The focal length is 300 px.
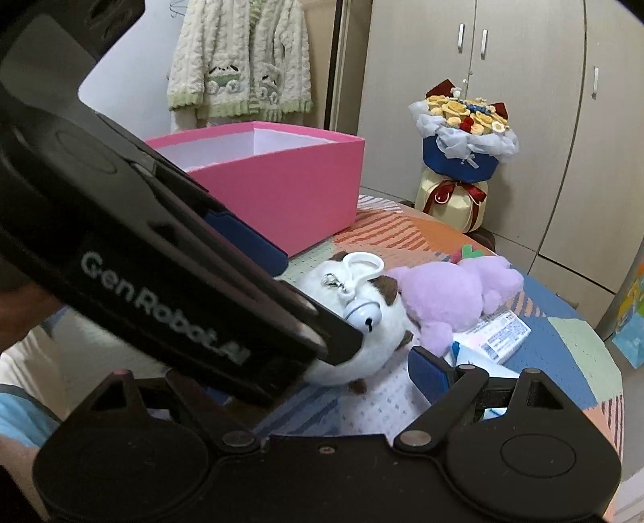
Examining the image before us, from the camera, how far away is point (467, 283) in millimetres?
214

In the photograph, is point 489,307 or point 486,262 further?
point 486,262

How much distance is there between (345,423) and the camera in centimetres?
16.9

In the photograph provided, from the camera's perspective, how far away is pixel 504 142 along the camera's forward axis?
535 millimetres

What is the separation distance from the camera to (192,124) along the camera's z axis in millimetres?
884

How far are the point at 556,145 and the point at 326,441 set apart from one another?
0.969 m

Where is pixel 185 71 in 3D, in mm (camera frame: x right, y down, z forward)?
(-458, -695, 710)

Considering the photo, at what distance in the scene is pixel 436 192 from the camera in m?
0.704

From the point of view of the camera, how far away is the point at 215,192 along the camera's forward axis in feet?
0.644

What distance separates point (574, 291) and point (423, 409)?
952 millimetres

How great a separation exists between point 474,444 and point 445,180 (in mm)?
753

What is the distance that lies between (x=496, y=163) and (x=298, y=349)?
73.8cm

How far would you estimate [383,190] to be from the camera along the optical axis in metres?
1.020

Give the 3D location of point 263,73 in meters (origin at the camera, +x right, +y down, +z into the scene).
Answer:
(-0.234, -0.784, 0.893)

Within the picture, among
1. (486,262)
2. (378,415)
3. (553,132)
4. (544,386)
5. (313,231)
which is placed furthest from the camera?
(553,132)

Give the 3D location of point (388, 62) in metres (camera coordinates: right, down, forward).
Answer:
(0.205, -0.730, 0.775)

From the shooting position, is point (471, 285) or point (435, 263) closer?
point (471, 285)

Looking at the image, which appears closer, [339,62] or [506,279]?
[506,279]

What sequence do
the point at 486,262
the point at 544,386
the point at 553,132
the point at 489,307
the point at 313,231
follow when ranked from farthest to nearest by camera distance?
the point at 553,132
the point at 313,231
the point at 486,262
the point at 489,307
the point at 544,386

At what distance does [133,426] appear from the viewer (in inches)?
2.07

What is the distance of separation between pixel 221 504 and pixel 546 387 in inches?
3.68

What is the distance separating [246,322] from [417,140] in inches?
38.51

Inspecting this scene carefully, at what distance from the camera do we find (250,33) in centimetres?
77.6
